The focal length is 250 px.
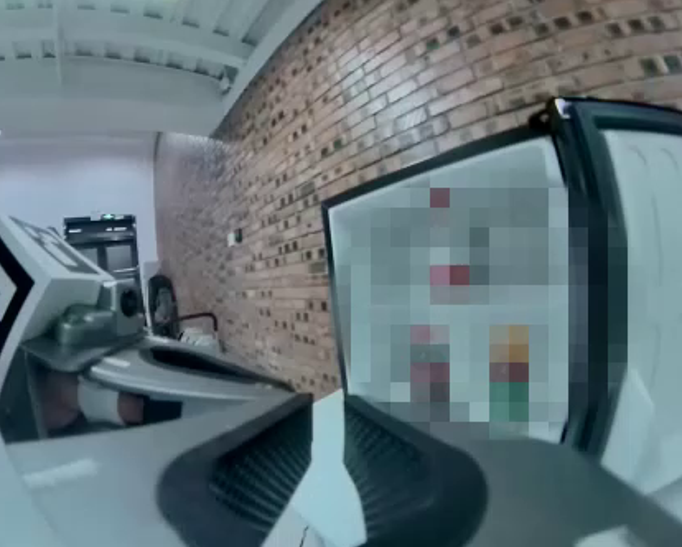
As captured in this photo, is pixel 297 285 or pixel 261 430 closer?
pixel 261 430

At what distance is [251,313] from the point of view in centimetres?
169.0

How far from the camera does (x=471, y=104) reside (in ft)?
1.91

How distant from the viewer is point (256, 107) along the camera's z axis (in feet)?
4.56

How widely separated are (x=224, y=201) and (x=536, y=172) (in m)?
2.04

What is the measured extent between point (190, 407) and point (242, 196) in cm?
173.9

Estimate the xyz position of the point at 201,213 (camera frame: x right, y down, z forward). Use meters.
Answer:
(-1.462, -0.642, 2.365)

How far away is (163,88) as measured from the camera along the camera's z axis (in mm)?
1415

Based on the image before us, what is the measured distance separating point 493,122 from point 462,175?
1.436 ft

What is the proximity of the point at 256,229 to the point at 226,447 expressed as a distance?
1564 millimetres

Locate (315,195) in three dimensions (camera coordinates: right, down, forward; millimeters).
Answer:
(-112, -351, 1082)

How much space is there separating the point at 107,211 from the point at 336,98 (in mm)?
6443

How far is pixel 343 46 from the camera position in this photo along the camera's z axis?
0.85m

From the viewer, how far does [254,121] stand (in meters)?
1.42

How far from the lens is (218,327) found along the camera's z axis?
2.31 m

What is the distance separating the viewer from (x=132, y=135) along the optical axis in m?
4.39

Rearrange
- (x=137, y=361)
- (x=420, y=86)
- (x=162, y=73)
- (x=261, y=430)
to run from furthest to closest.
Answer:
(x=162, y=73)
(x=420, y=86)
(x=137, y=361)
(x=261, y=430)

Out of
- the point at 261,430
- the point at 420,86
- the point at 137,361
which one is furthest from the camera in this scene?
the point at 420,86

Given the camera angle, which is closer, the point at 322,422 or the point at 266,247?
the point at 322,422

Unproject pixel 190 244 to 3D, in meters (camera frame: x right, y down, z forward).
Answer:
(-1.897, -0.370, 2.818)

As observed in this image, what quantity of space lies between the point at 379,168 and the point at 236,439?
89.0cm

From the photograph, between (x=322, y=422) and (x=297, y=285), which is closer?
(x=322, y=422)

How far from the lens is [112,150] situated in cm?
414.9
